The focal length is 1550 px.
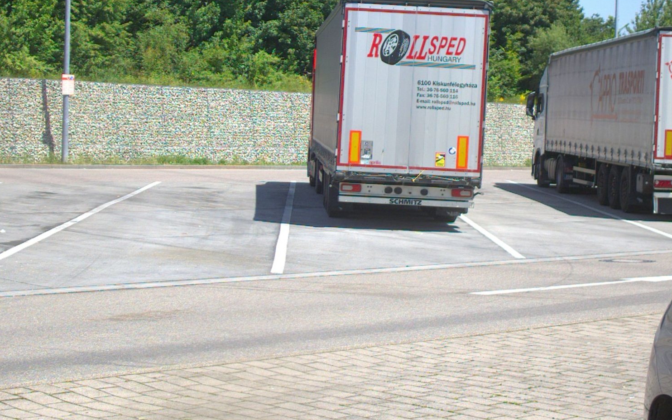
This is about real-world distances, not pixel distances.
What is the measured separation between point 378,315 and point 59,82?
35762 mm

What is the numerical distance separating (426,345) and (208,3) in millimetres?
46520

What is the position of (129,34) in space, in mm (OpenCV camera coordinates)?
(-7024, -5917, 52545)

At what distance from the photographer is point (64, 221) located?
2533 cm

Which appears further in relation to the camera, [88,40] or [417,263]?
[88,40]

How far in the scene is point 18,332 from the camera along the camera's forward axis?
12442 millimetres

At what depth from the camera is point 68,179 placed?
38.4 meters

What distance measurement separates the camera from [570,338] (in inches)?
455

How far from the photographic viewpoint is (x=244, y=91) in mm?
53935

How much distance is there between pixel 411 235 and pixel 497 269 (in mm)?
5203

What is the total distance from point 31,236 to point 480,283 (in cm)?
758

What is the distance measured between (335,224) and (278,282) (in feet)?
32.0

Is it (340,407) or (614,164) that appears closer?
(340,407)

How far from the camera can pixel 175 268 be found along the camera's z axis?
62.5 feet

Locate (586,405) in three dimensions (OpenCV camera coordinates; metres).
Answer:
(1.40, 1.09, 8.74)

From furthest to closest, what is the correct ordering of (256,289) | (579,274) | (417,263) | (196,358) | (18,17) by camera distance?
(18,17), (417,263), (579,274), (256,289), (196,358)

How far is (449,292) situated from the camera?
16.7 metres

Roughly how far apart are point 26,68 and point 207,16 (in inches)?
335

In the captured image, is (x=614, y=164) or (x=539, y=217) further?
(x=614, y=164)

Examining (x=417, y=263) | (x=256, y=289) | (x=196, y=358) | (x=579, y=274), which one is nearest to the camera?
(x=196, y=358)

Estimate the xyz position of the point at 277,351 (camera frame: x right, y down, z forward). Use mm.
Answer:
(-423, 1026, 11327)

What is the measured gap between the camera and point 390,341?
39.6 feet

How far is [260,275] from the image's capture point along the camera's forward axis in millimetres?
18788
